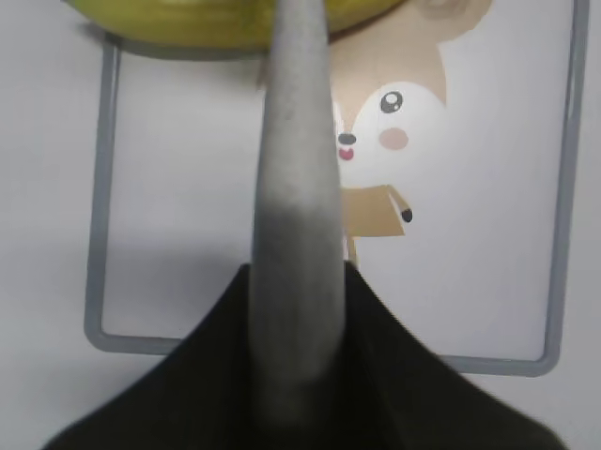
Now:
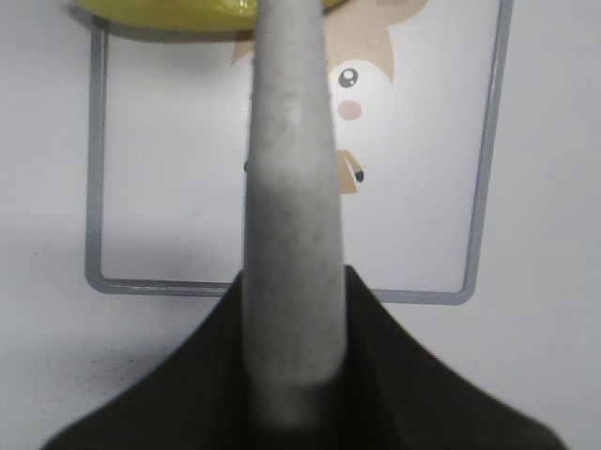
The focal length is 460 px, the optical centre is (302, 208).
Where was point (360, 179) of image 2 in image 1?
[407, 219]
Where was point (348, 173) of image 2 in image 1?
[393, 212]
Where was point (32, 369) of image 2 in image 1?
[23, 430]
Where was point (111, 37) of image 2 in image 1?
[124, 54]
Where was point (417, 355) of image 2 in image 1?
on the gripper
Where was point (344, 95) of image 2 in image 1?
[386, 121]
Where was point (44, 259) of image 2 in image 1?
[41, 304]
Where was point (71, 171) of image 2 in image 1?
[75, 205]
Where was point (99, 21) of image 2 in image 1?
[111, 37]
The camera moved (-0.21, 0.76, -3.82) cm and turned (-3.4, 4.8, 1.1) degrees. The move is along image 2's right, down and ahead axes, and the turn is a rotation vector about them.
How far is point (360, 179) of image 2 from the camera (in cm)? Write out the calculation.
In image 1: (407, 219)
Lens distortion: small
Corrected for the turn = (407, 219) rotated by (3.4, -4.8, -1.1) degrees = (367, 190)
Parallax in y = 190 - 179 = 11 px
Pixels from centre = 190 - 208 = -18 px
Depth = (focal length * move down - pixels from centre * move ahead) / parallax = (460 * 0.76 - (-18) * (-3.82)) / 11 = (349.6 - 68.76) / 11 = 280.84 / 11 = 25.5 cm
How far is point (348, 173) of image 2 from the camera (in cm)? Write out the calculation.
In image 1: (393, 212)
Lens distortion: small
Corrected for the turn = (393, 212) rotated by (3.4, -4.8, -1.1) degrees = (353, 183)
Parallax in y = 183 - 173 = 10 px
Pixels from centre = 183 - 208 = -25 px
Depth = (focal length * move down - pixels from centre * move ahead) / parallax = (460 * 0.76 - (-25) * (-3.82)) / 10 = (349.6 - 95.5) / 10 = 254.1 / 10 = 25.4 cm
